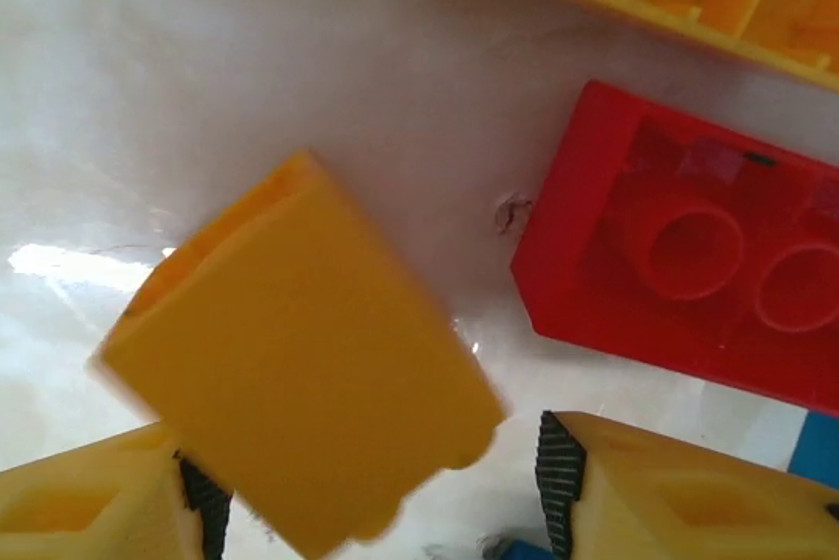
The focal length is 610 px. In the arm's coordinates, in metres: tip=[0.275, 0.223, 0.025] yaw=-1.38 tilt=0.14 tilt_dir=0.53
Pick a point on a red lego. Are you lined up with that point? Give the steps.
Red lego: pixel (690, 247)
Going straight down, the gripper lands at: (387, 441)
Offset right in the image ≈ 0.039 m
Offset up in the image ≈ 0.034 m
Image right, in the arm's axes = (cos(yaw), sin(yaw)) = (cos(-1.38), sin(-1.38)) = (0.190, -0.982)
Image up, in the arm's axes = (-sin(yaw), cos(yaw)) = (0.982, 0.190)
Move = offset right × image right + offset up × image up = 0.039 × (0.190, -0.982) + 0.034 × (0.982, 0.190) = (0.041, -0.032) m
Goal = tip + move = (0.275, 0.223) + (0.041, -0.032) = (0.316, 0.191) m
Length of the move = √(0.041² + (-0.032)²) = 0.052 m
Lined up (within 0.02 m)? 0.052 ≥ 0.02, so no
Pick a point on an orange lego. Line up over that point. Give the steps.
Orange lego: pixel (306, 371)
Going straight down, the gripper lands at: (387, 441)
Offset right in the image ≈ -0.009 m
Offset up in the image ≈ 0.024 m
Image right, in the arm's axes = (cos(yaw), sin(yaw)) = (cos(-1.38), sin(-1.38)) = (0.190, -0.982)
Image up, in the arm's axes = (-sin(yaw), cos(yaw)) = (0.982, 0.190)
Move = offset right × image right + offset up × image up = -0.009 × (0.190, -0.982) + 0.024 × (0.982, 0.190) = (0.022, 0.013) m
Goal = tip + move = (0.275, 0.223) + (0.022, 0.013) = (0.297, 0.236) m
Length of the move = √(0.022² + 0.013²) = 0.026 m
Lined up before the move (within 0.02 m)? 0.026 ≥ 0.02, so no
